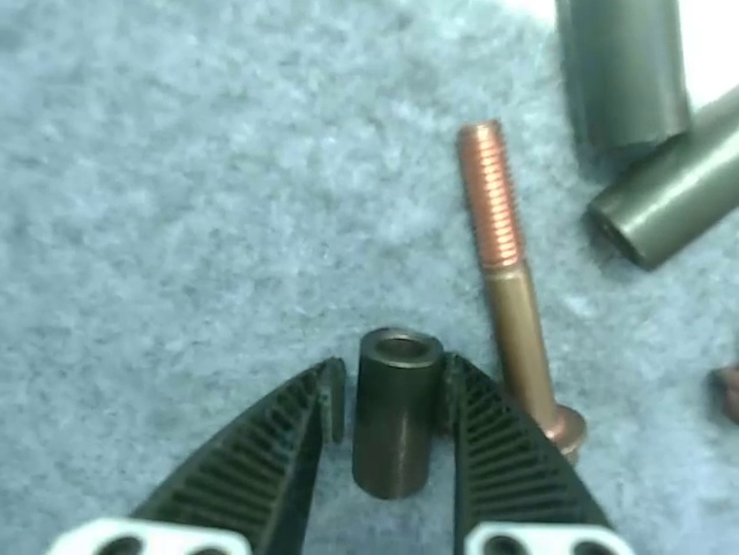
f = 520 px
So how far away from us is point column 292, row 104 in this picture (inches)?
About 3.9 in.
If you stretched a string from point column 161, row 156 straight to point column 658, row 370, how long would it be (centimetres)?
Straight line: 11.4 cm.
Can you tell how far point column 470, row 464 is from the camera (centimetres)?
It's roughly 8.9 cm from the lens.
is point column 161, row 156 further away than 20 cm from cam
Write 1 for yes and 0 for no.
0
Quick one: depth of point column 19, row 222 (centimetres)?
About 11.0 cm from the camera.
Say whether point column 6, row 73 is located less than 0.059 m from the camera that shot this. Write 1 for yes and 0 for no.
0
